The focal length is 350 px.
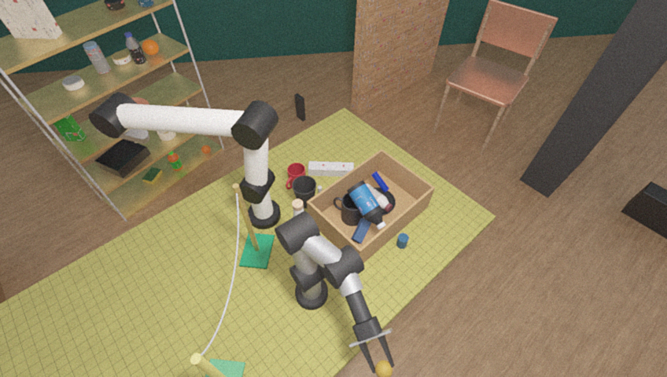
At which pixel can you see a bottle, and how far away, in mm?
(366, 203), 1158 mm

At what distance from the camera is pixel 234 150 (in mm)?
2578

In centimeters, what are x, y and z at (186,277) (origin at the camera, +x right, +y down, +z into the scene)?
(-48.9, 29.6, 116.7)

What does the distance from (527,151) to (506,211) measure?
0.628 meters

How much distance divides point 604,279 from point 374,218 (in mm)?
1656

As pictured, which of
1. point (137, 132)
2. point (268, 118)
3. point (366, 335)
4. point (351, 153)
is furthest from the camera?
point (351, 153)

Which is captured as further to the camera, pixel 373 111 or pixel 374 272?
pixel 373 111

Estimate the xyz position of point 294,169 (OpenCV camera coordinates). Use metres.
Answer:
(-0.155, -0.077, 1.402)

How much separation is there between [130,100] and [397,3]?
6.275ft

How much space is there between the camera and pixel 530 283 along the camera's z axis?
1957 millimetres

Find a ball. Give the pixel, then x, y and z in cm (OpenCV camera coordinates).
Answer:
(383, 369), at (11.8, 43.0, 83.5)

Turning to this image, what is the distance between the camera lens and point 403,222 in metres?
1.247

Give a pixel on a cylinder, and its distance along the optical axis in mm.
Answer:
(402,240), 1204 mm

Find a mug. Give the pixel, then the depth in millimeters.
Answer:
[346, 214], 1242 millimeters

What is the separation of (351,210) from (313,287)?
31.1 cm

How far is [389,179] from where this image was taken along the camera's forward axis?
1432 millimetres

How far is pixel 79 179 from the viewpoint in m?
2.397

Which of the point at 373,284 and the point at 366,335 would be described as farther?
the point at 373,284

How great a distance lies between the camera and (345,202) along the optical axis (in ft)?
4.244

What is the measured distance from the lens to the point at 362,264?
0.902 m

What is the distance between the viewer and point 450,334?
178.2cm
